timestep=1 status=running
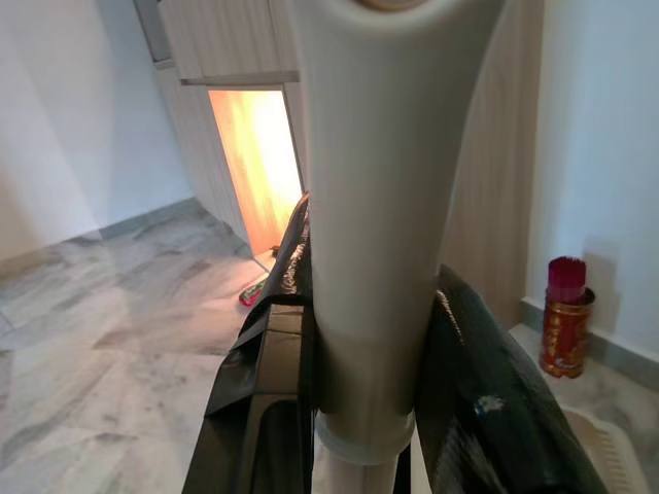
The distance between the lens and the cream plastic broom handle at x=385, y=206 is 0.058 m.
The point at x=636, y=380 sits 0.959 m from the camera.
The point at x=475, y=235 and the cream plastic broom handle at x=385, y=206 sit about 0.964 m from each other.
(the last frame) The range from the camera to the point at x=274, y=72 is 1.007 m.
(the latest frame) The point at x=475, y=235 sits 0.967 m from the camera.
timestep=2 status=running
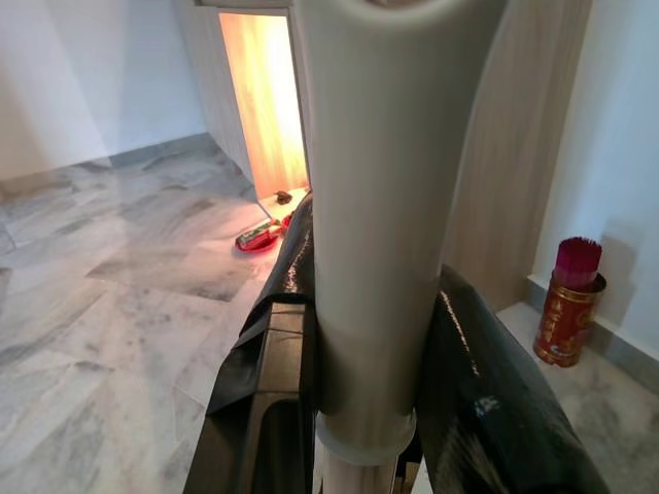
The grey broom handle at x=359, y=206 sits 0.057 m from the camera.
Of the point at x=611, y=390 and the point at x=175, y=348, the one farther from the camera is the point at x=175, y=348.
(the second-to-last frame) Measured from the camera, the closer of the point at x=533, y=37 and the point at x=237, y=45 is the point at x=533, y=37.
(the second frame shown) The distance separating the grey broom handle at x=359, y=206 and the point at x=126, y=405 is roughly 1.098 m.
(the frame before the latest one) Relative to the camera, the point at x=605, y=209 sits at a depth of 0.897 m.
